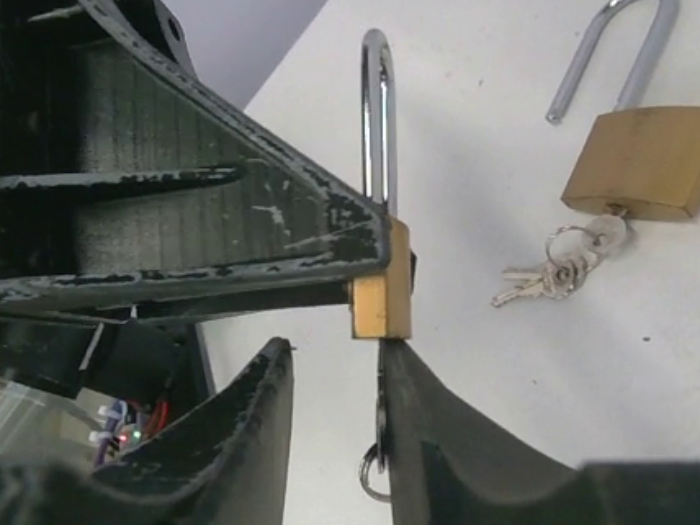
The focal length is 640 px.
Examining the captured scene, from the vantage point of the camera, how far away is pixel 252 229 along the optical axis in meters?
0.13

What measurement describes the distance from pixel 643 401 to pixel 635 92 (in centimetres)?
14.1

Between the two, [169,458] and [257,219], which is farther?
[257,219]

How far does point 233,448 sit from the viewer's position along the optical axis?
81 millimetres

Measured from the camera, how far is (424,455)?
8.1 cm

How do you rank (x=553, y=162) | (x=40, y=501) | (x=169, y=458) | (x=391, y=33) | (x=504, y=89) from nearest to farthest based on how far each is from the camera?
1. (x=40, y=501)
2. (x=169, y=458)
3. (x=553, y=162)
4. (x=504, y=89)
5. (x=391, y=33)

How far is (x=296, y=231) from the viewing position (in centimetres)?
12.9

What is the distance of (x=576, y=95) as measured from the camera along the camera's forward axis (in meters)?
0.32

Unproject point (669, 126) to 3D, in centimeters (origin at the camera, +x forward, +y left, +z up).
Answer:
(25.7, -12.9, 5.5)

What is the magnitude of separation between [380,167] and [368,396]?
0.21 metres

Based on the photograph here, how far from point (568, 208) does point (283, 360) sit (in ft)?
0.69

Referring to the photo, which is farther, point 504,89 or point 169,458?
point 504,89

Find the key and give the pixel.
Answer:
(381, 403)

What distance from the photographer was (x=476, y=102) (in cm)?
38.0

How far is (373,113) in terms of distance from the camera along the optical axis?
0.470ft

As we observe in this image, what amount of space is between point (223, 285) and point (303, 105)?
0.45 metres

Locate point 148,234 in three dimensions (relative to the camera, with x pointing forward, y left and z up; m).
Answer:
(0.133, 0.042, 0.006)

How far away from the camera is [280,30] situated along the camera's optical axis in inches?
27.50
